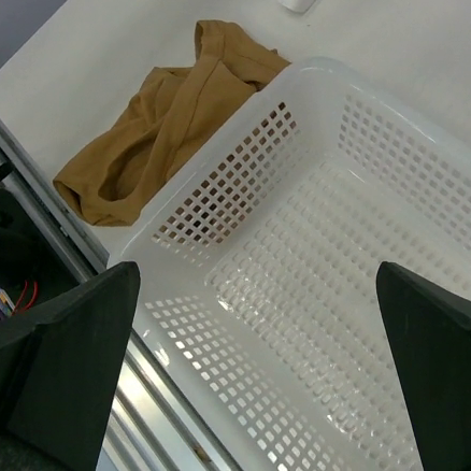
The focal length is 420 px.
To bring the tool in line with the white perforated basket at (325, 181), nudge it right.
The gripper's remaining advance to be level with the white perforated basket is twenty-two centimetres.
